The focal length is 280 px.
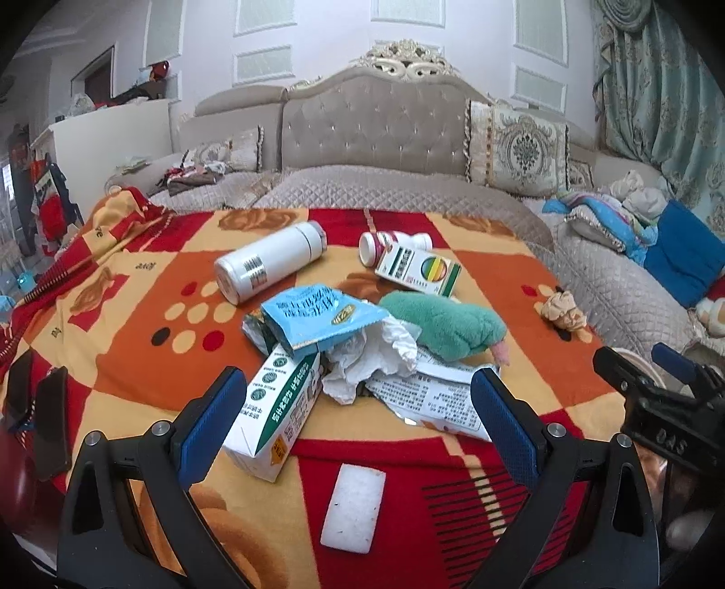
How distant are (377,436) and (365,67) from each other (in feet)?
6.109

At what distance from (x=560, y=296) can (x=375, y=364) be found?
0.920 feet

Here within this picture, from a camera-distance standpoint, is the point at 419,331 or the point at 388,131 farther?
the point at 388,131

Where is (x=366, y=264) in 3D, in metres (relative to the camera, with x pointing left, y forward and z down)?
(-0.011, 0.408, -0.046)

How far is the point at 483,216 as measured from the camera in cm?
106.3

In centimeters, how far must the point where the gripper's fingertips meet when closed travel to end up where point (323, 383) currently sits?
10.6

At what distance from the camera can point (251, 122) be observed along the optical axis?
1445mm

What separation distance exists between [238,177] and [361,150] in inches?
28.02

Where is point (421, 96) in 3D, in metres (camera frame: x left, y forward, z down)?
(-0.357, 1.276, -1.144)

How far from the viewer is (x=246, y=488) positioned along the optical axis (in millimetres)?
163

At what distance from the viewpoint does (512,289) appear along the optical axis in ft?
1.248

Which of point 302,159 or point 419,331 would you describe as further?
point 302,159

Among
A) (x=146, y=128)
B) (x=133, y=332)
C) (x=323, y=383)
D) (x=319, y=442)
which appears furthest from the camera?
(x=146, y=128)

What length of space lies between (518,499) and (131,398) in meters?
0.374

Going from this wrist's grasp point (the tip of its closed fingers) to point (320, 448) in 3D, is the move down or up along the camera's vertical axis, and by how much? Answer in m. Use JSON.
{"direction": "down", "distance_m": 0.086}

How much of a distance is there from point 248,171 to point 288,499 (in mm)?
1708

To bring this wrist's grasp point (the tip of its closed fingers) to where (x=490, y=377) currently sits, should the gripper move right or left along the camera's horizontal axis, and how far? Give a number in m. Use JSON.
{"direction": "right", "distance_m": 0.052}

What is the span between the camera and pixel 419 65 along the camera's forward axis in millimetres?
1265

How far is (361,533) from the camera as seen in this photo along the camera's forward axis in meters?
0.118

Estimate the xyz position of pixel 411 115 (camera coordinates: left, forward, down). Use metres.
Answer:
(-0.296, 1.314, -1.017)

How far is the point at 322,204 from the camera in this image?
3.588ft

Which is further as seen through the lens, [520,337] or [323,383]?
[520,337]

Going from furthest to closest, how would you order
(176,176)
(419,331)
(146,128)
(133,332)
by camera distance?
1. (146,128)
2. (176,176)
3. (133,332)
4. (419,331)

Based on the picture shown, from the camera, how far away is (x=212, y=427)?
7.6 centimetres

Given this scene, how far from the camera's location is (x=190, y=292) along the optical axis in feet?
1.169

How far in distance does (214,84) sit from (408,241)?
2.123 m

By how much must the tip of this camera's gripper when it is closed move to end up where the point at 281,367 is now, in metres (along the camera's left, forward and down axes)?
(0.058, 0.070, 0.019)
